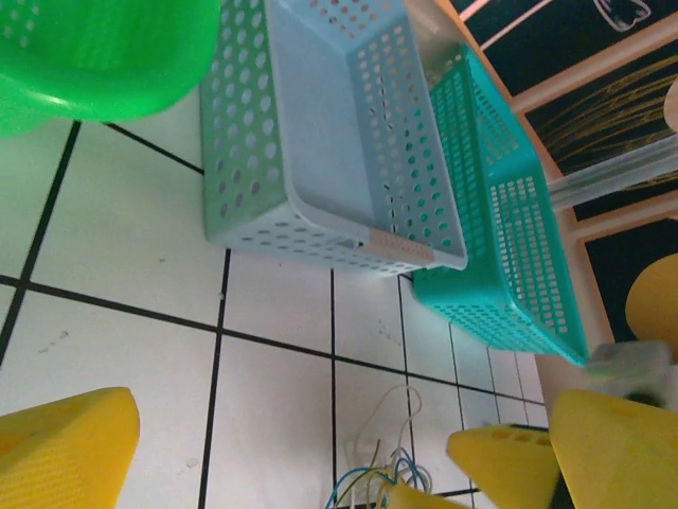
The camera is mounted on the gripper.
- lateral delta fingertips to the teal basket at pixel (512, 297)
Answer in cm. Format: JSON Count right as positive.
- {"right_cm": 14.0}
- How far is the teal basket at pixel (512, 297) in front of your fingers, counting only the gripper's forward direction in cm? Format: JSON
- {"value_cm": 22.2}
